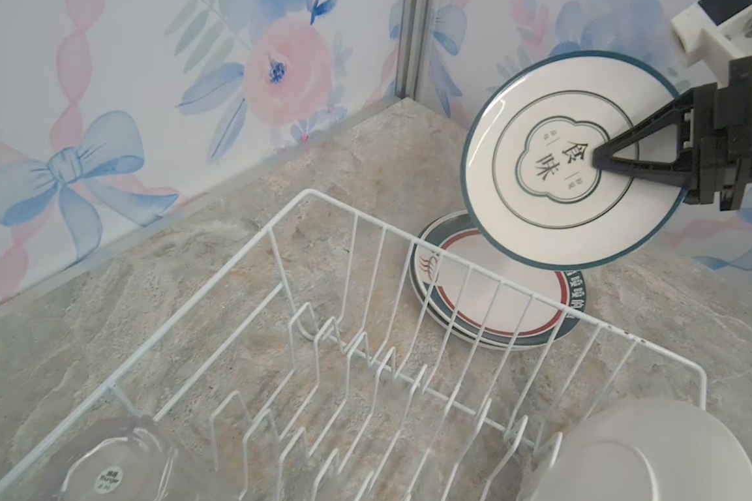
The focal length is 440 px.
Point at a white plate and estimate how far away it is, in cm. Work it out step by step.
Location: (564, 215)
Endpoints: (564, 55), (578, 268)
Size in pixels = sqrt((578 - 564)^2 + (268 - 55)^2) = 213 px
True size: about 17.0 cm
Depth = focal length * true size / size in pixels = 440 * 17.0 / 213 = 35.1 cm
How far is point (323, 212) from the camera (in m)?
0.521
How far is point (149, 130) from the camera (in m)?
0.451
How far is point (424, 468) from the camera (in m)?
0.356
